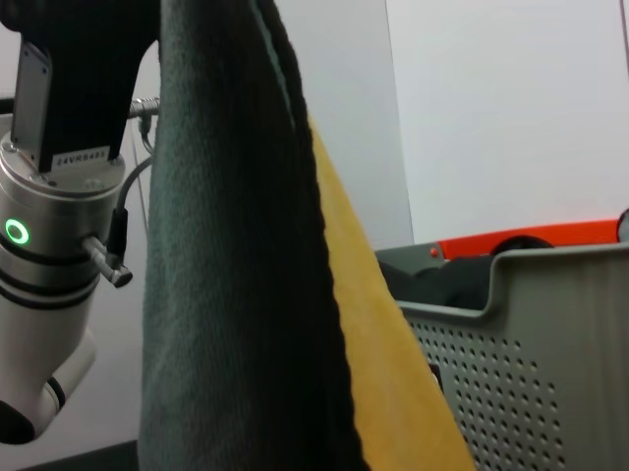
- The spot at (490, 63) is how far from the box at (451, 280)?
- 39.8 cm
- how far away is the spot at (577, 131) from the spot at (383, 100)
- 31.2 cm
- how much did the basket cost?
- can't tell from the photo
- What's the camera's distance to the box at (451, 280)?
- 43.3 cm
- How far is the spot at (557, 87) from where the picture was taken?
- 65.1 cm
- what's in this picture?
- some dark greenish and yellow fabric hangs up close in front of the camera, with part of a robot arm on the left and a grey plastic basket with holes on the right.
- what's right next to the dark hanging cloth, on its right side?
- a yellow piece of fabric
